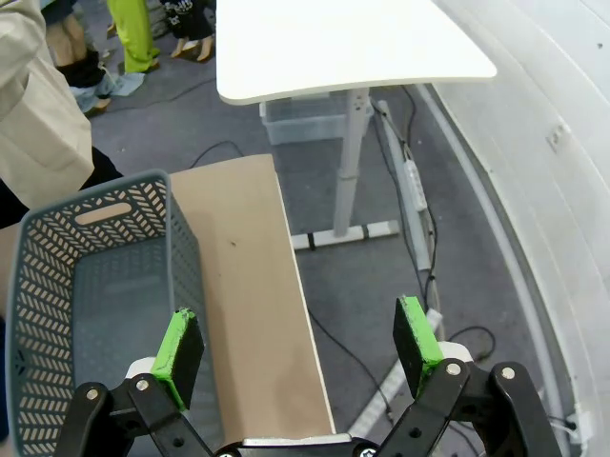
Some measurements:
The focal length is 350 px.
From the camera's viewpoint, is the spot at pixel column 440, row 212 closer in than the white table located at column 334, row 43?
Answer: No
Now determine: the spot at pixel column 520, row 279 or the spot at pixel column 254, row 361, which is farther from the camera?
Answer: The spot at pixel column 520, row 279
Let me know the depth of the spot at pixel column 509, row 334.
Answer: About 121.9 cm
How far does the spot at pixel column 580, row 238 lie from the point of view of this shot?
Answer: About 94.2 cm
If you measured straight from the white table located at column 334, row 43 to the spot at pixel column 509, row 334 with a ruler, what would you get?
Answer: About 125.7 cm
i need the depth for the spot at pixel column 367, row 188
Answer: About 155.6 cm
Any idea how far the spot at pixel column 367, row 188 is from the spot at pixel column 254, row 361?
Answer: About 127.6 cm
